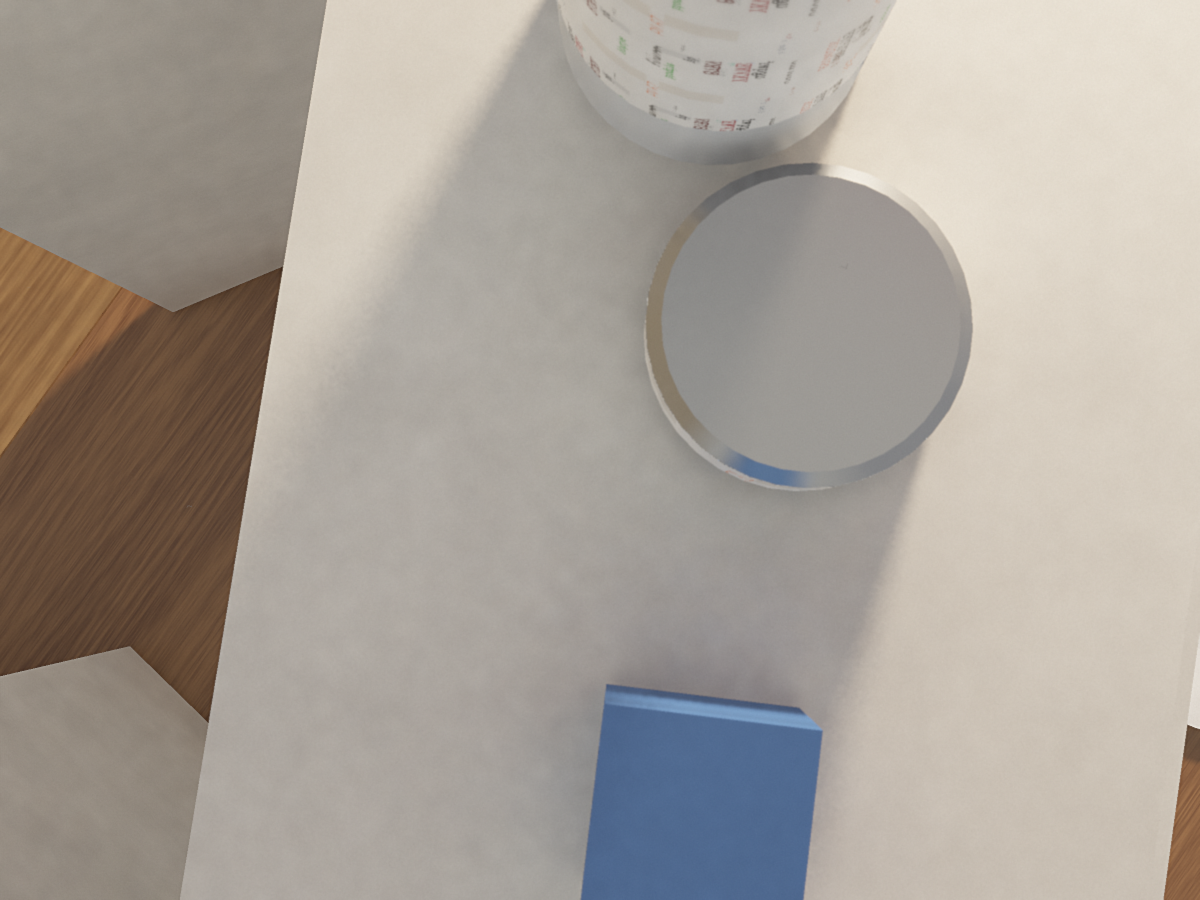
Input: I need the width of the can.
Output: 8.5 cm
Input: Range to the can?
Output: 43.0 cm
